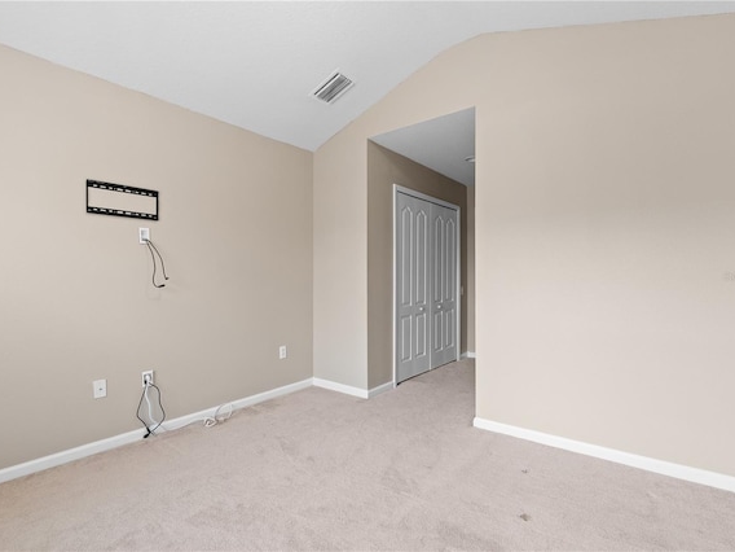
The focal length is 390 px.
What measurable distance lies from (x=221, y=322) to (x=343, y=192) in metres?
1.67

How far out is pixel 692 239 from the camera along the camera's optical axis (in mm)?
2303

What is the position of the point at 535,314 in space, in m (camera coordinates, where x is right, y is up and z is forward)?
(1.17, -0.27, 2.81)

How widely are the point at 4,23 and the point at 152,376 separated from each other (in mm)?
2269

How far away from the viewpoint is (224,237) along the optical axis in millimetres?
3308

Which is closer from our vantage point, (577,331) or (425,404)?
(577,331)

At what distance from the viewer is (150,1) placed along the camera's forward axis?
86.2 inches

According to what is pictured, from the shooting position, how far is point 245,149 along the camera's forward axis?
11.3 ft

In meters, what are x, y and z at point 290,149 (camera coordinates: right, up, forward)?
(-0.76, 1.24, 3.87)

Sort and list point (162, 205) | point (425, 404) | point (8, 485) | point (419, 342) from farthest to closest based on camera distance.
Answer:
1. point (419, 342)
2. point (425, 404)
3. point (162, 205)
4. point (8, 485)

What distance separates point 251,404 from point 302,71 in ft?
9.19

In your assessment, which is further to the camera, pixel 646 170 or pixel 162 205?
pixel 162 205

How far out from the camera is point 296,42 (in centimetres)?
270

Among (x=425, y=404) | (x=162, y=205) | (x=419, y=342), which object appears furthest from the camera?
(x=419, y=342)

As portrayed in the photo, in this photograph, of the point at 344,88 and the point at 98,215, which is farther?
the point at 344,88

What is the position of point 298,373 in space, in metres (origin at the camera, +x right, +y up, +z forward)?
(-0.71, -0.99, 3.99)

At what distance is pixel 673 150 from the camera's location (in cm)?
235

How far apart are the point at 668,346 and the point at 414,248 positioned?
97.7 inches

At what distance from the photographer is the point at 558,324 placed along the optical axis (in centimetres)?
272

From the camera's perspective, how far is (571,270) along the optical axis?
2670 millimetres

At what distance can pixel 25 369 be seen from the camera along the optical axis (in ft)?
7.43

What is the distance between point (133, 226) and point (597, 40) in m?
3.32

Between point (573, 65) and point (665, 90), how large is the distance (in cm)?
56
